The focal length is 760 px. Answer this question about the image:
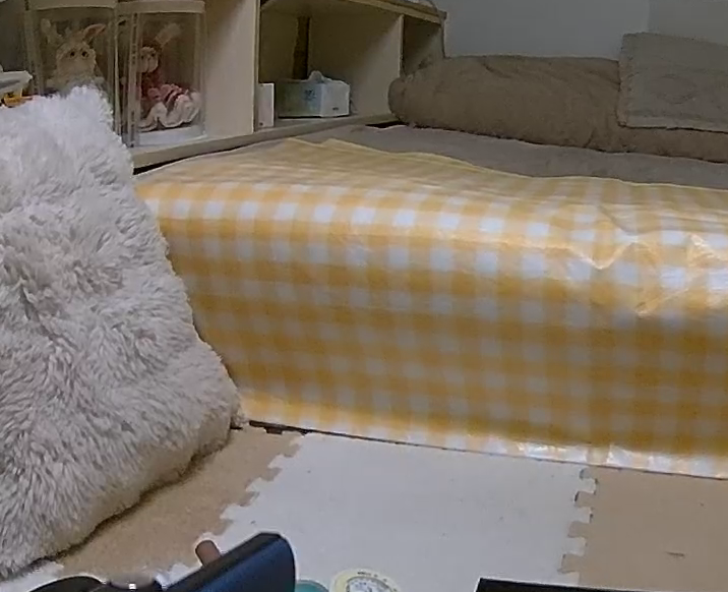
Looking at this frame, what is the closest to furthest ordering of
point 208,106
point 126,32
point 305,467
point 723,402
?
point 723,402 < point 305,467 < point 126,32 < point 208,106

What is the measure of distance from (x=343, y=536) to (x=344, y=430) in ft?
0.60

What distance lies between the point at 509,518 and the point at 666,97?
1.33m

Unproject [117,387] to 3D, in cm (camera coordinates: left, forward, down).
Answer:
(21.2, 61.7, 7.2)

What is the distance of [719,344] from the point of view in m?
0.58

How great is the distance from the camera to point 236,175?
819 millimetres

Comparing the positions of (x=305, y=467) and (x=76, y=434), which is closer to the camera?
(x=76, y=434)

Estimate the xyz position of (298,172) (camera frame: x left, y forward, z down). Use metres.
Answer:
(0.078, 0.858, -0.140)

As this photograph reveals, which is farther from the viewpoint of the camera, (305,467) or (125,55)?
(125,55)

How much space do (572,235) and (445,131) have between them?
3.768 feet

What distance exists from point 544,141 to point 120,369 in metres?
1.29

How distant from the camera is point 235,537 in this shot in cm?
59.5

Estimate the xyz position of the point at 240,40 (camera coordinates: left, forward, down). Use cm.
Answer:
(21.3, 116.7, -40.7)

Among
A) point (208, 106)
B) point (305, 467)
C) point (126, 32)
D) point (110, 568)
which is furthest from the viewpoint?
point (208, 106)

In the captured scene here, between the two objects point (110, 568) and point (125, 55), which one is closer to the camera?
point (110, 568)

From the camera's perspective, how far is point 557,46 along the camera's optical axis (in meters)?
1.98

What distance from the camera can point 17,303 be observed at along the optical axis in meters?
0.56

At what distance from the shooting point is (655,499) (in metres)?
0.61

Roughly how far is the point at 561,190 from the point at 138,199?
0.47 m

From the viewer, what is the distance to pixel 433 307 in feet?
2.18

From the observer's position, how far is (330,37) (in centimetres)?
180.9

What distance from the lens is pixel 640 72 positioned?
5.563ft

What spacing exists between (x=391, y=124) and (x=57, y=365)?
4.318 ft
